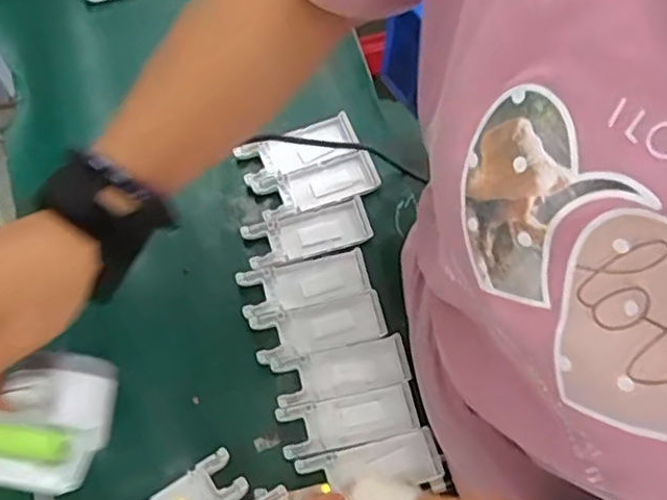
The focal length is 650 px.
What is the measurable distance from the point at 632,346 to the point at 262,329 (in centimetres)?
34.7

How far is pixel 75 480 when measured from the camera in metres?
0.308

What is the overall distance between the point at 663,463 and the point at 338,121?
456mm

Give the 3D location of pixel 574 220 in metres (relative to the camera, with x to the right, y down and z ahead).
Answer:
(0.078, -0.009, 0.217)

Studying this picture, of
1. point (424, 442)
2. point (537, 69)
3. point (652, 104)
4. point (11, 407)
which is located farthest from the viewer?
point (424, 442)

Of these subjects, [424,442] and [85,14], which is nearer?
[424,442]

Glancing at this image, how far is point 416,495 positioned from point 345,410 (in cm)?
20.2

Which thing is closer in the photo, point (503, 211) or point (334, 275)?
point (503, 211)

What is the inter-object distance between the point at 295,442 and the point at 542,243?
1.026 ft

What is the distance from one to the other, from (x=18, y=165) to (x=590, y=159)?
1.712 ft

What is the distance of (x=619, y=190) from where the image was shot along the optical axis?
0.206 meters

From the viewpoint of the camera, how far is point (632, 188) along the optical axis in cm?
20.4

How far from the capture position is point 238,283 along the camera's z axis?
1.765 ft

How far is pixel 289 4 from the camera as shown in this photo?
1.228ft

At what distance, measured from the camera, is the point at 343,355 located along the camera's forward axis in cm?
51.7

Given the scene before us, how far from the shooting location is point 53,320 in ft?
1.051

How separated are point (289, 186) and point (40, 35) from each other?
11.82 inches

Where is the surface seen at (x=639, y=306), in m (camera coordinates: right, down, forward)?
(0.097, 0.019, 0.210)

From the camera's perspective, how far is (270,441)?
0.491m

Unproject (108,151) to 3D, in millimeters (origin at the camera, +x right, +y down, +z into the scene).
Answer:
(-116, -50, 340)

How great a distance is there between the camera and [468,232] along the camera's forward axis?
25.2 cm

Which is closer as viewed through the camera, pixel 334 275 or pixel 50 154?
pixel 334 275

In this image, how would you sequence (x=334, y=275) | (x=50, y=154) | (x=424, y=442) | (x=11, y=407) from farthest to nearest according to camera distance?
(x=50, y=154)
(x=334, y=275)
(x=424, y=442)
(x=11, y=407)
